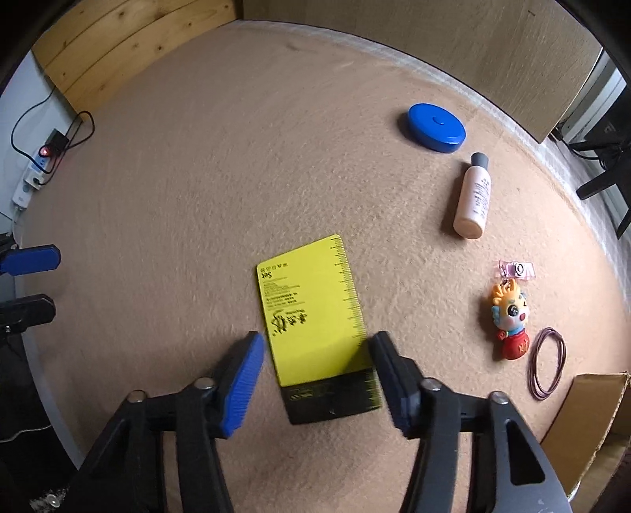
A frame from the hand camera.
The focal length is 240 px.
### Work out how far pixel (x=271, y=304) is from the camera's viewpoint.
5.1 inches

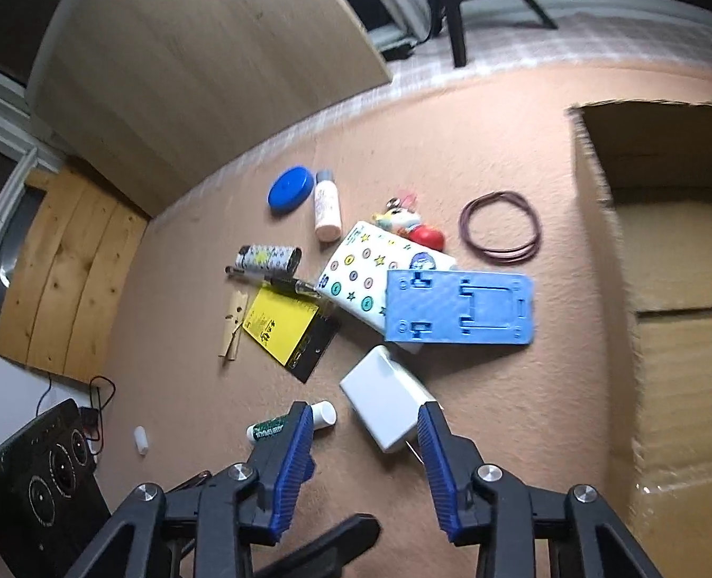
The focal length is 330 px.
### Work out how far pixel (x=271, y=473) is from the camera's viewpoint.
2.9 inches

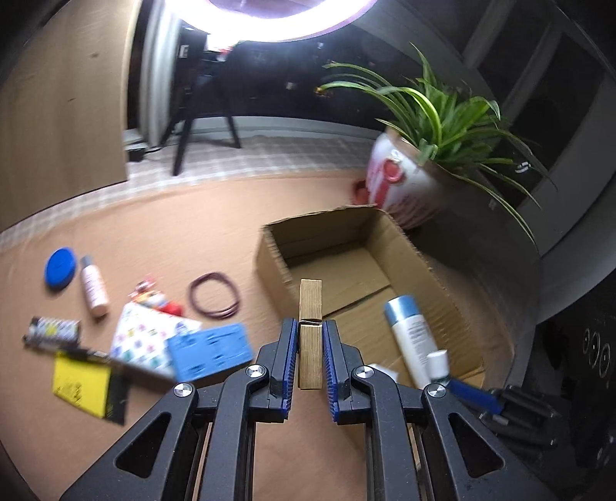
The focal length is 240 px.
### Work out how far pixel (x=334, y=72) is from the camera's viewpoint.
17.3 inches

